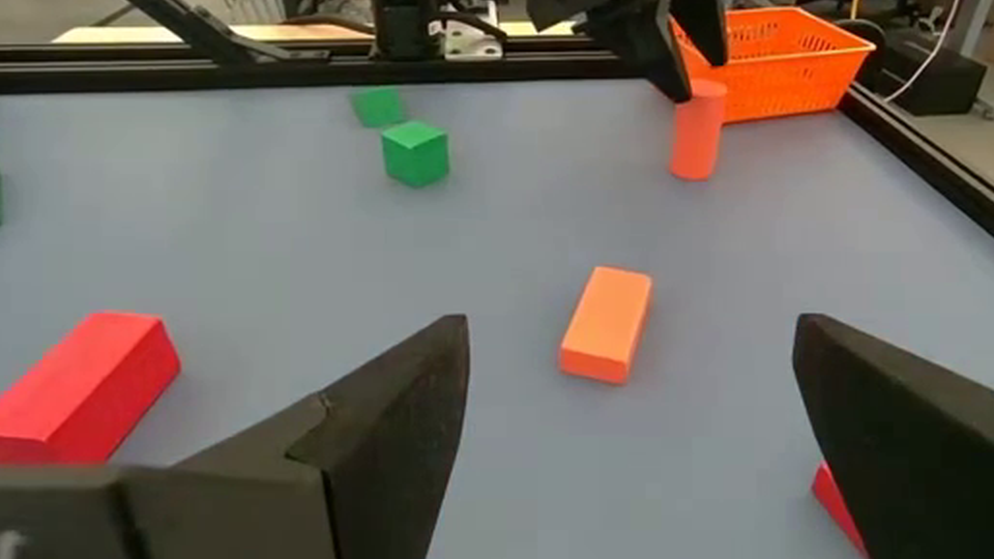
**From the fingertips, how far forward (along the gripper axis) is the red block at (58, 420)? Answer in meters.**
Roughly 0.076 metres.

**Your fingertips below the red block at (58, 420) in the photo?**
No.

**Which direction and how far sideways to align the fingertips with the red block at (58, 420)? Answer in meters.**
0.182 metres to the left.

